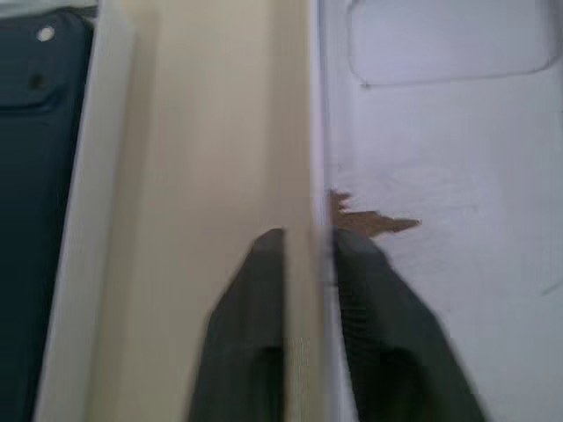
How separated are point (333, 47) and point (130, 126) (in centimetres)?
8.4

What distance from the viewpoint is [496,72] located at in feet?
0.386

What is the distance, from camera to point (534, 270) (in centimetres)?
10.5

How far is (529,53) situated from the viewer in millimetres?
117

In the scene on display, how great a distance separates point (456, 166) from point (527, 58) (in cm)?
4.6

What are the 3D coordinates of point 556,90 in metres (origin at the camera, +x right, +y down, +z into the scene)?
(0.093, -0.040, 0.114)

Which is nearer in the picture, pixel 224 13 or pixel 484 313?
pixel 484 313

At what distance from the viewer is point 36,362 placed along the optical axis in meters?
0.101

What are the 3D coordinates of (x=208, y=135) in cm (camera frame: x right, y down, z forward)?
(-2.6, -2.8, 13.2)

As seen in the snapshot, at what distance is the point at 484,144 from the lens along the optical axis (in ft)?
0.375

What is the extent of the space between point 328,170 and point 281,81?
0.140ft

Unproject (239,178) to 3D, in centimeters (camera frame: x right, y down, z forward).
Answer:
(-1.3, -1.2, 12.6)

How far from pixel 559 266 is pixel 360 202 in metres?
0.064

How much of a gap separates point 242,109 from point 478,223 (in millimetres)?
91

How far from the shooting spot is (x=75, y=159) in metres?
0.114

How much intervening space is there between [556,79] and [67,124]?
16.5 centimetres

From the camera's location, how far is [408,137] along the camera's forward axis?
11.7cm

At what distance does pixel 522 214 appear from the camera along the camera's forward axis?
0.109 m

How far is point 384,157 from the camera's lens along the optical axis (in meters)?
0.111
